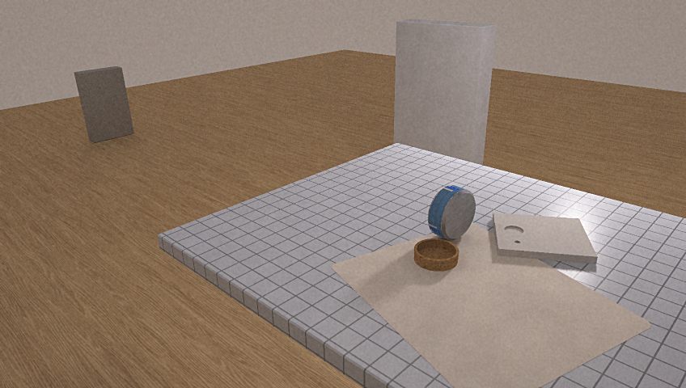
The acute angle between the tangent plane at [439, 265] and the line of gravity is 1 deg.
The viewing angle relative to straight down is 66 deg.
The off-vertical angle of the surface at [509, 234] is 83 deg.
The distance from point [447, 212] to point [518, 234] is 5 inches.
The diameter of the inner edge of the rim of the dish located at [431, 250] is 2 inches.
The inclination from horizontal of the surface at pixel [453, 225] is 90 deg.
